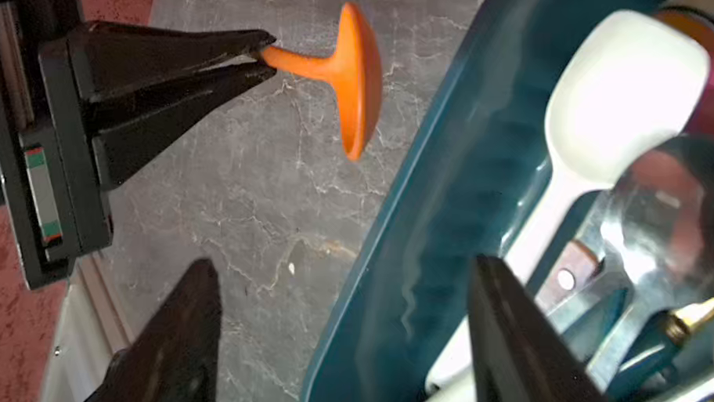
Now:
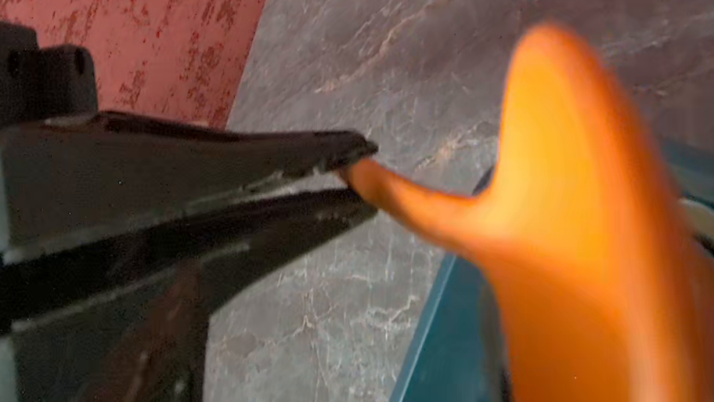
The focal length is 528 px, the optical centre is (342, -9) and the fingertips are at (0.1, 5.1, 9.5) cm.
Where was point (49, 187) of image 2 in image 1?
[109, 65]
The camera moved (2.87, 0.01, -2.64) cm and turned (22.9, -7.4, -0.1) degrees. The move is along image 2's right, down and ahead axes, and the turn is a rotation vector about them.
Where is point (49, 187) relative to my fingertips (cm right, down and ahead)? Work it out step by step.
In image 1: (109, 65)
Lens distortion: small
Without the rotation = (109, 65) rotated by (-22.9, 7.4, 0.1) degrees = (159, 296)
Disparity in x = 159 - 49 = 110 px
Pixels from centre = 159 - 342 = -183 px
Depth = (focal length * move right - pixels from centre * move ahead) / disparity = (528 * 2.87 - (-183) * (-2.64)) / 110 = (1515.36 - 483.12) / 110 = 1032.24 / 110 = 9.4 cm
Right of the camera ~ -5.2 cm
Down from the camera ~ 3.3 cm
Offset = (right, down, depth) - fingertips = (-5.2, 3.3, 9.4) - (0.1, 5.1, 9.5) = (-5.3, -1.8, -0.1) cm
Between the fingers? no
